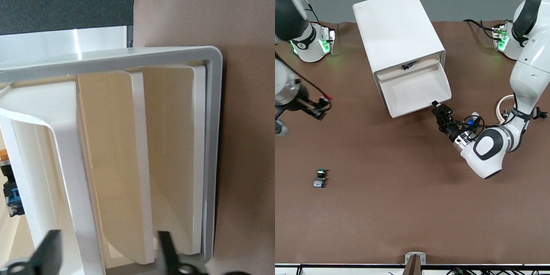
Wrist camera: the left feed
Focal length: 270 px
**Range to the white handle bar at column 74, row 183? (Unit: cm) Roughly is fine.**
18

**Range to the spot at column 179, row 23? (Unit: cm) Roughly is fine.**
40

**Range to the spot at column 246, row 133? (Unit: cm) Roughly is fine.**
26

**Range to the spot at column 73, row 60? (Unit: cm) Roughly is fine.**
25

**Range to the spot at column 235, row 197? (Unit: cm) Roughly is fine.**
30

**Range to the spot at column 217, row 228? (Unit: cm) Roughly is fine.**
35

